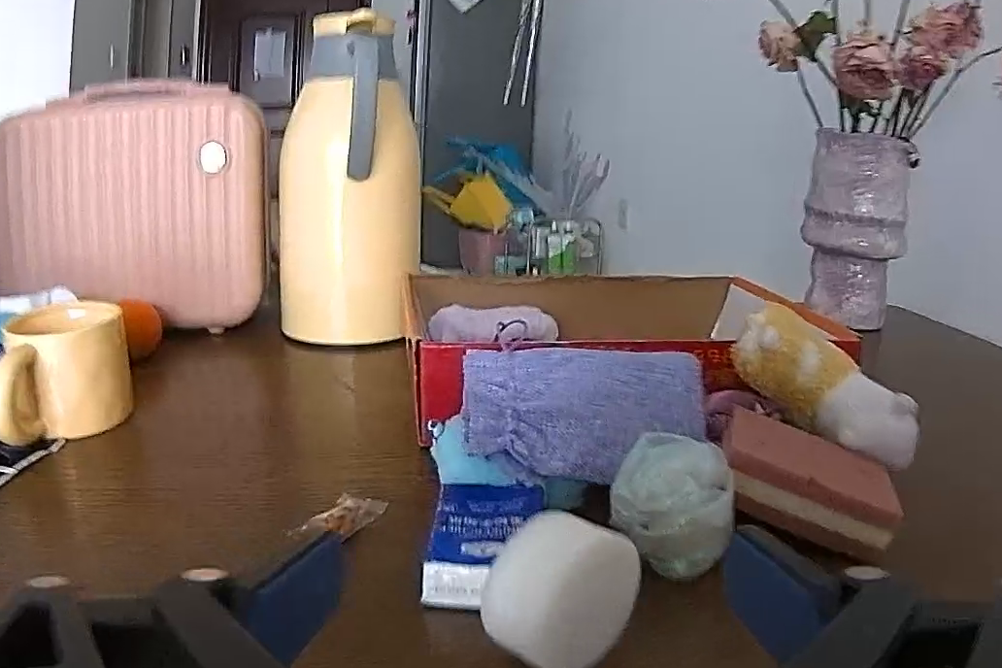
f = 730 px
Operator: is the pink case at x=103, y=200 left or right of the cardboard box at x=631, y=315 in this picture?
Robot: left
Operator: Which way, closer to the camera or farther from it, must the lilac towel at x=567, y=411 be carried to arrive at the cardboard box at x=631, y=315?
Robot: farther
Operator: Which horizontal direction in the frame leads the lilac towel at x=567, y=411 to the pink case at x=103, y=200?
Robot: left
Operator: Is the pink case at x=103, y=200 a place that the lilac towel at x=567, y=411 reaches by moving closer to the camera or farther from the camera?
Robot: farther
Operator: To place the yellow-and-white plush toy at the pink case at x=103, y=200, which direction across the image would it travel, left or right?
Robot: left
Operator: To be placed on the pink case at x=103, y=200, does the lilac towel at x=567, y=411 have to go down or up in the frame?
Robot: up
